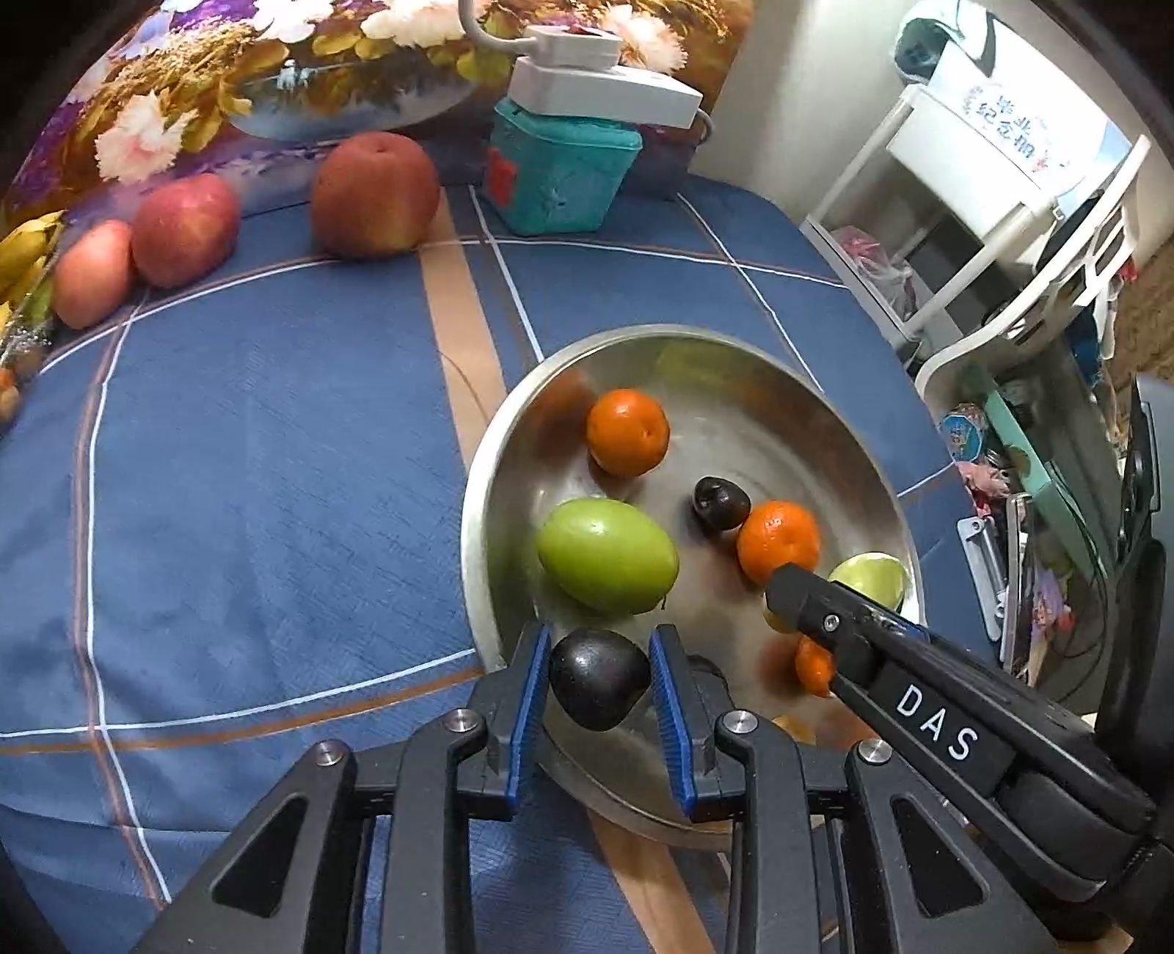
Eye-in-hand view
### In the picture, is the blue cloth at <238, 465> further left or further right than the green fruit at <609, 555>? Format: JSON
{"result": "left"}

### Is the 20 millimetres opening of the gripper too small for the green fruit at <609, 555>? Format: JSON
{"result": true}

